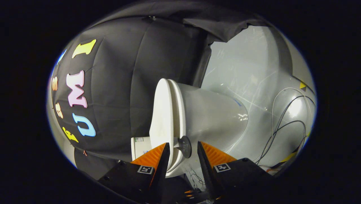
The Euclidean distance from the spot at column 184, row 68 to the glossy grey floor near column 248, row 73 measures 502 millimeters.
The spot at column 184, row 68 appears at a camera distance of 685 millimeters.
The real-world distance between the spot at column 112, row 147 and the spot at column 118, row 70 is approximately 973 millimeters.
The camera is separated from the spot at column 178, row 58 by 628 millimeters.
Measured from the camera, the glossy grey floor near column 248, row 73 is 308 millimeters away.
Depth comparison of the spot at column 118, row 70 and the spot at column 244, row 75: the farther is the spot at column 118, row 70.
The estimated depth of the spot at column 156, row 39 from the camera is 479 millimeters.
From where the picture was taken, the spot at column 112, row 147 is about 745 millimeters away.
